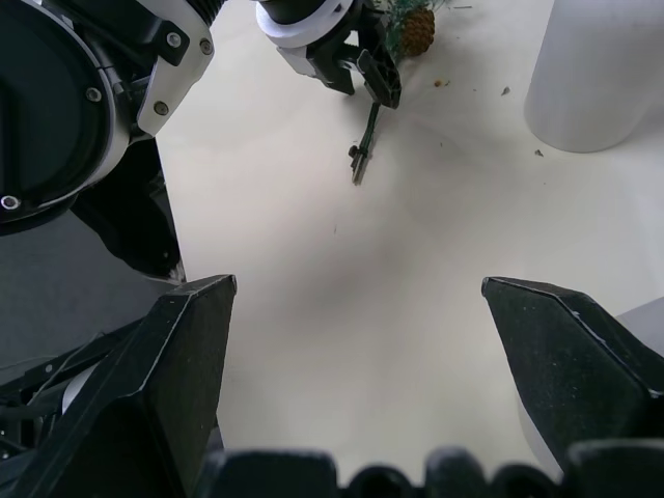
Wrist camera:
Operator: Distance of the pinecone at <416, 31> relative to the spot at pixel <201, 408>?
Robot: 33.6 cm
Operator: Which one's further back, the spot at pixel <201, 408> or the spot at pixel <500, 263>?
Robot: the spot at pixel <500, 263>
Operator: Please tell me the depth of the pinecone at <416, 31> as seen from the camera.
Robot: 32.6 cm
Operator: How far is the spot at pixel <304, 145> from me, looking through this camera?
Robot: 31.0 cm
